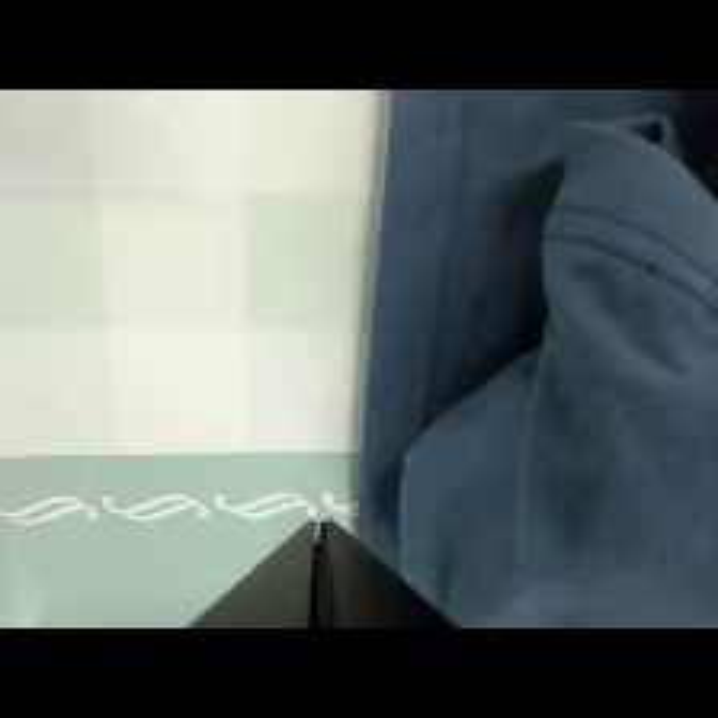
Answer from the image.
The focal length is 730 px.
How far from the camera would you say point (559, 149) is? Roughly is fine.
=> 22 cm
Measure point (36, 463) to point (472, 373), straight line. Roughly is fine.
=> 15 cm
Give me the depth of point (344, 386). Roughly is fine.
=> 25 cm
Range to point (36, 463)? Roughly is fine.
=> 25 cm
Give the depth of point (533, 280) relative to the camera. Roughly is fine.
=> 24 cm
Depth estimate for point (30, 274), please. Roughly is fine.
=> 23 cm
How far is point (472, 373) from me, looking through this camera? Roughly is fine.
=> 25 cm
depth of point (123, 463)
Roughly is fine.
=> 25 cm
